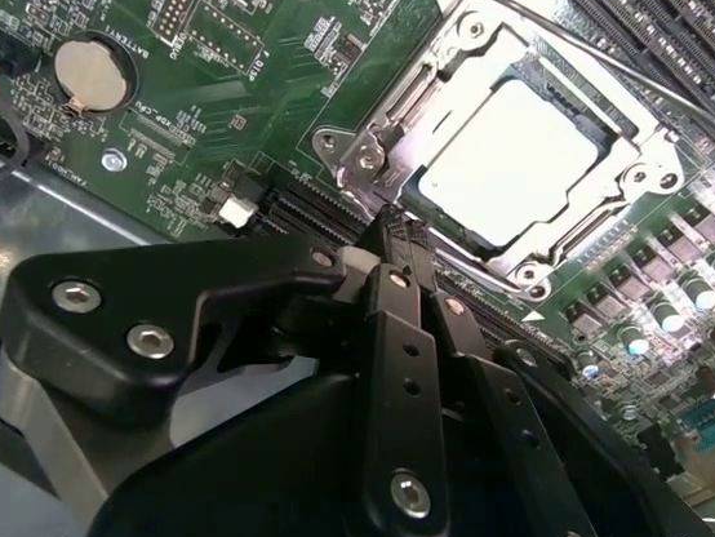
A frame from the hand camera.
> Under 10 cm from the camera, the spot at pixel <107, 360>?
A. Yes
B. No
A.
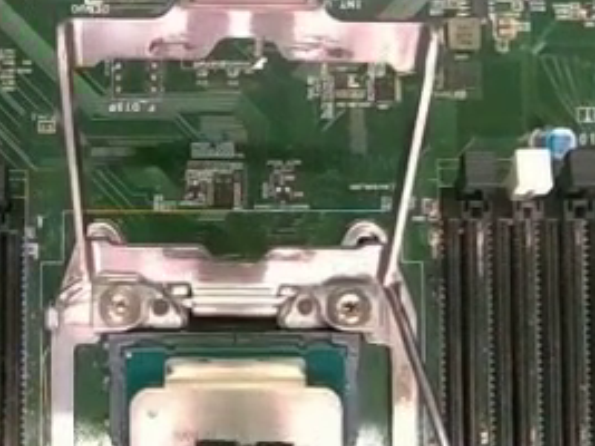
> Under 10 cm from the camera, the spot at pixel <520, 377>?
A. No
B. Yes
A.
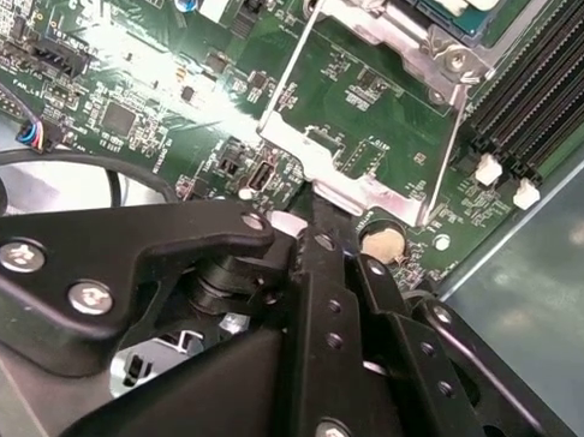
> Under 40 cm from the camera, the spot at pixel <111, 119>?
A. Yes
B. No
A.
